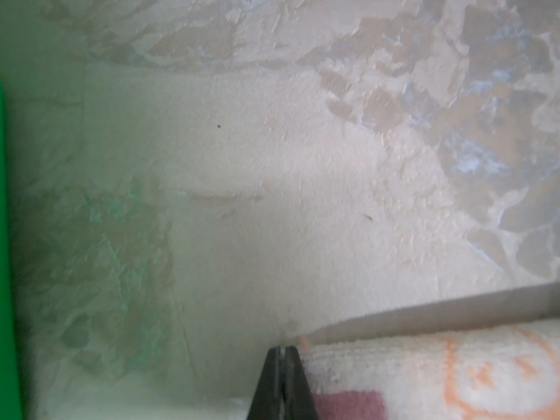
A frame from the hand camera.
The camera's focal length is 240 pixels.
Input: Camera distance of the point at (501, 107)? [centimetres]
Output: 10.1 cm.
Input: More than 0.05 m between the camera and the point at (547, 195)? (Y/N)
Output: Y.
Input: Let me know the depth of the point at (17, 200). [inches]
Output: 4.4 in.
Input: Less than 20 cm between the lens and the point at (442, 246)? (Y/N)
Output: Y.
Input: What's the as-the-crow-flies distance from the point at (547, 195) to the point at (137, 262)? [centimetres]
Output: 18.1 cm.
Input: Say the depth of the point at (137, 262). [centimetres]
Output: 10.7 cm.
